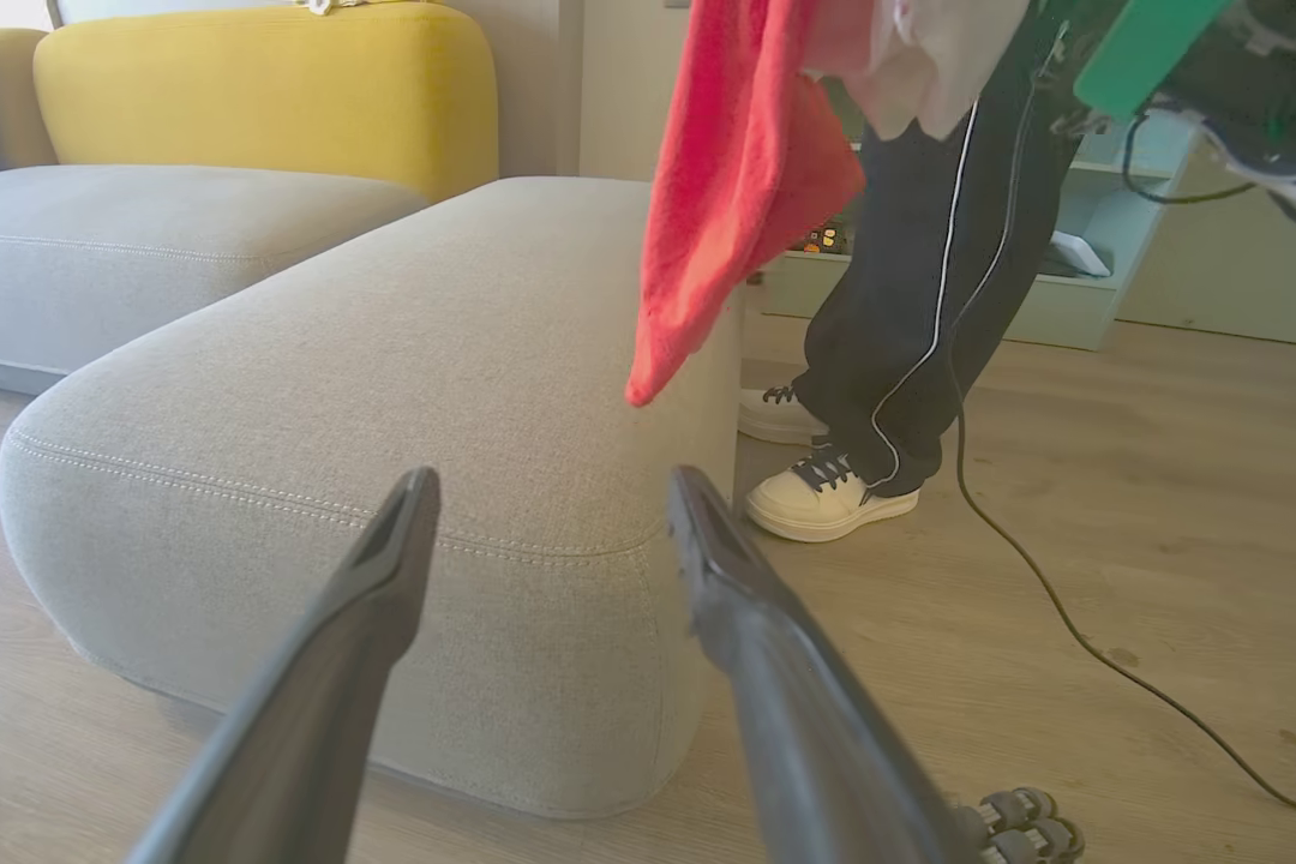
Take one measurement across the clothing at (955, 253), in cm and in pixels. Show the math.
Real size ≈ 18.6 cm
Edges: (857, 224), (1034, 277)
Size in the image = √((1034 - 857)² + (277 - 224)²) = 185 px
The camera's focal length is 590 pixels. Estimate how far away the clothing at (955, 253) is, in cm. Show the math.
Depth = focal length · real size / size in the image = 590 · 18.6 / 185 = 59.3 cm
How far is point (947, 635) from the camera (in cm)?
70.9
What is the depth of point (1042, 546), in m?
0.837
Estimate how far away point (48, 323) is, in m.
0.921
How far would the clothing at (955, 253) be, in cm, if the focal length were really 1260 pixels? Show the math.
Depth = focal length · real size / size in the image = 1260 · 18.6 / 185 = 126.7 cm
